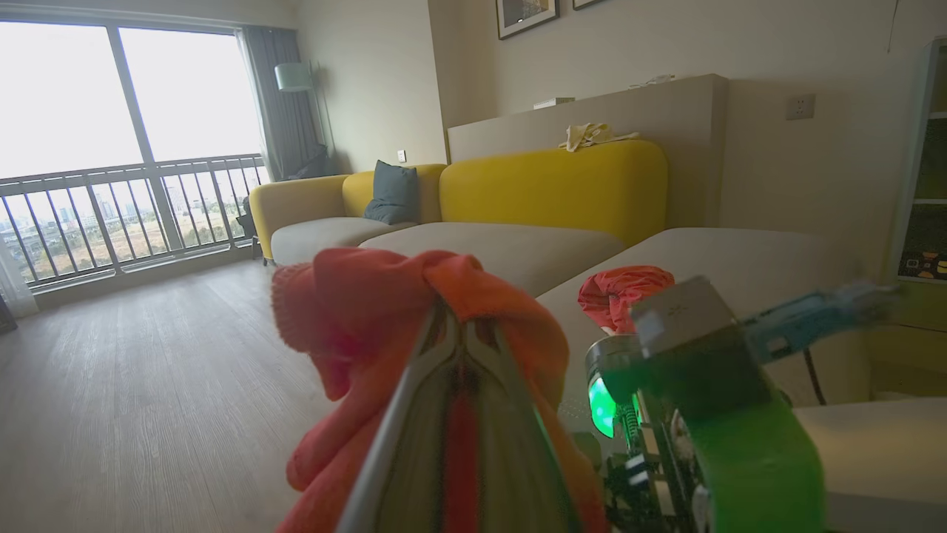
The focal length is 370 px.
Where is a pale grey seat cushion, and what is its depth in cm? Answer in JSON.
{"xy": [534, 256], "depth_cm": 112.5}
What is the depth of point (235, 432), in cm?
101.2
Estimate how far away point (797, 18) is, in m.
1.283
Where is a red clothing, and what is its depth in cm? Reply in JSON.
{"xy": [623, 286], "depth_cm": 57.5}
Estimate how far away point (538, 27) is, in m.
2.025
